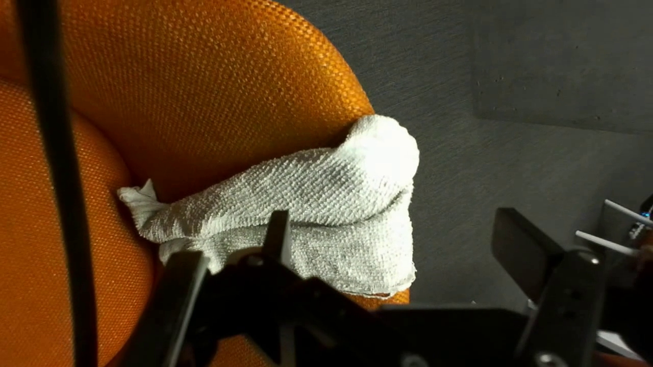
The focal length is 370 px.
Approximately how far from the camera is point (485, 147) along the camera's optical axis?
5.993 feet

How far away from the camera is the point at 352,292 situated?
1.216 feet

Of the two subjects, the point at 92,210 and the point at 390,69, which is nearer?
the point at 92,210

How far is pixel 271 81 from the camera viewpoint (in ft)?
0.927

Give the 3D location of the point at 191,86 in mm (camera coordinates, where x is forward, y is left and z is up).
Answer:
(315, 114, 83)

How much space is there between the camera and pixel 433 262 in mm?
1825

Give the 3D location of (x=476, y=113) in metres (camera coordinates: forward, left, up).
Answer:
(1.722, -0.684, 0.330)

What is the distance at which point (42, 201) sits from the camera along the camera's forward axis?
1.554 feet

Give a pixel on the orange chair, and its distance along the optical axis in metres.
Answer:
(203, 101), 0.324 metres

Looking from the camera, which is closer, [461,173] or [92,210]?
[92,210]

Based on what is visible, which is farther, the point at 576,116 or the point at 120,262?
the point at 576,116

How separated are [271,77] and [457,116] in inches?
60.66

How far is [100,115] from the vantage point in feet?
1.447

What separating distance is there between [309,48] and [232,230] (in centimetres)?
21.4

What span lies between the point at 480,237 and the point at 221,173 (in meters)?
1.859

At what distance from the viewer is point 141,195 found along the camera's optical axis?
1.604 feet

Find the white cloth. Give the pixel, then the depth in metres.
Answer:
(301, 188), 0.316 metres

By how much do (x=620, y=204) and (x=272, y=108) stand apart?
348.5cm

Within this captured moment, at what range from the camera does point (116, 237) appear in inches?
21.04
